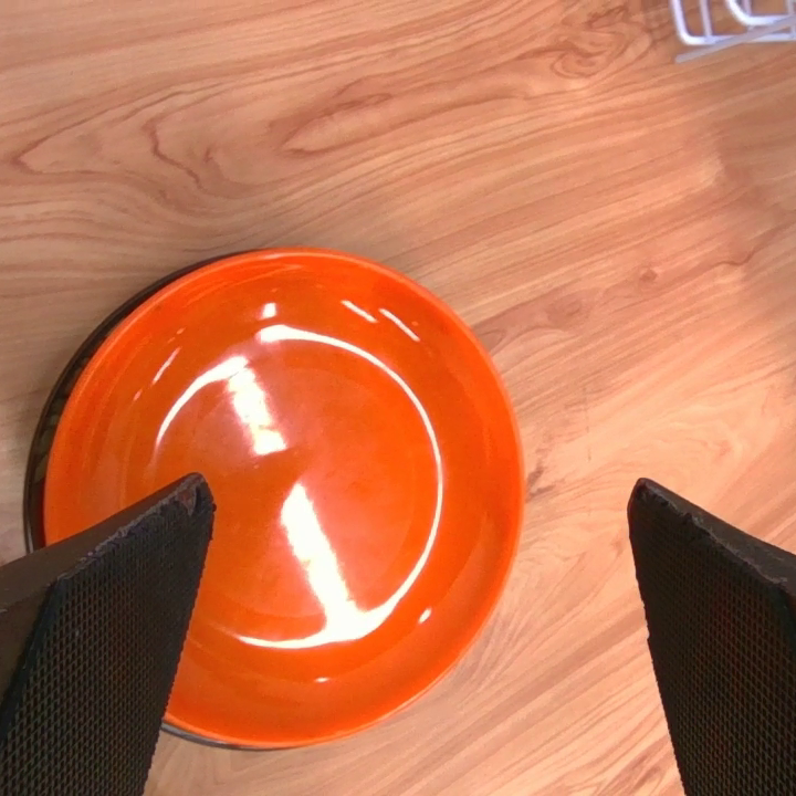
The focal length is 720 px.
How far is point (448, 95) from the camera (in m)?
0.28
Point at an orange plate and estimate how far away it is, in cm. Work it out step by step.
Pixel: (291, 379)
Endpoints: (158, 292), (429, 685)
Apparent size = sqrt((429 - 158)^2 + (685 - 292)^2) = 477 px
Physical size ≈ 15.0 cm
Distance = focal length * physical size / apparent size = 720 * 15.0 / 477 = 22.6 cm
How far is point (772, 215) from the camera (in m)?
0.36
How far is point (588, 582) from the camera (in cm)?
30.3
